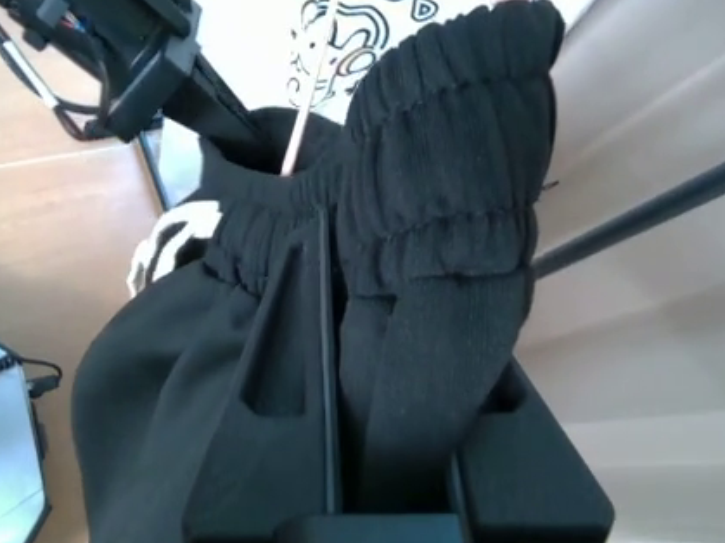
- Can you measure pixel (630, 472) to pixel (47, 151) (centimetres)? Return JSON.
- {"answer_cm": 130.6}
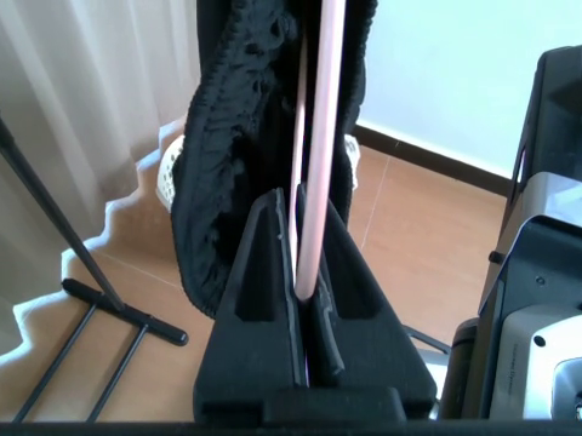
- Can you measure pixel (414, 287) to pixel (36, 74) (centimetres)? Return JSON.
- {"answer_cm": 112.5}
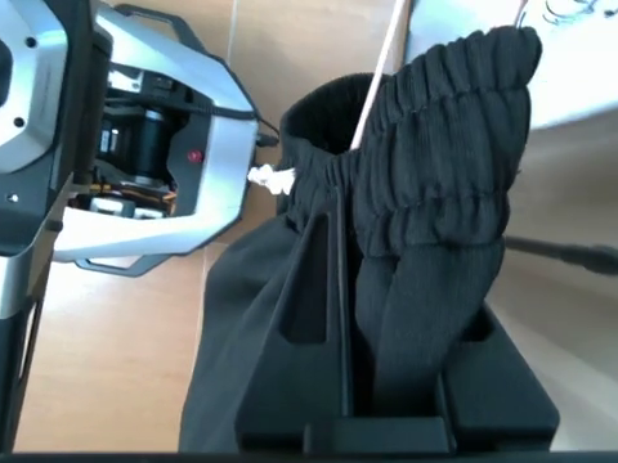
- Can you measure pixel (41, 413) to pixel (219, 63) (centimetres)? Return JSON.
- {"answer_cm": 108.3}
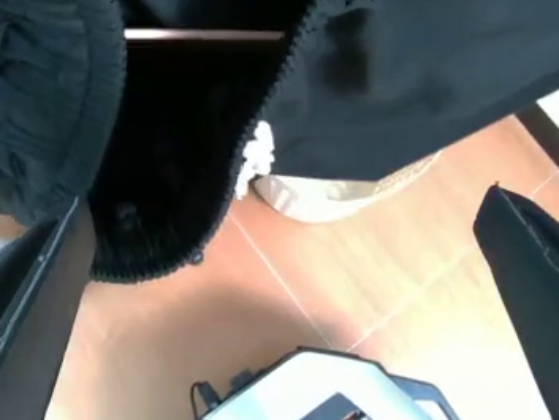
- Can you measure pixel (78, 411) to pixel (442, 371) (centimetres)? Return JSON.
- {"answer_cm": 83.1}
